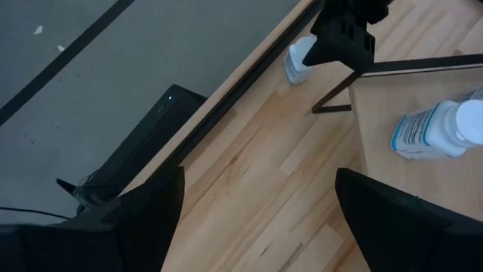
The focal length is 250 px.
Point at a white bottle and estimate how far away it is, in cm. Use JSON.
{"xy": [440, 131], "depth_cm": 21.0}
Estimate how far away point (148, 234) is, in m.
0.071
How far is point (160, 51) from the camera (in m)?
1.337
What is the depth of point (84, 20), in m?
1.358
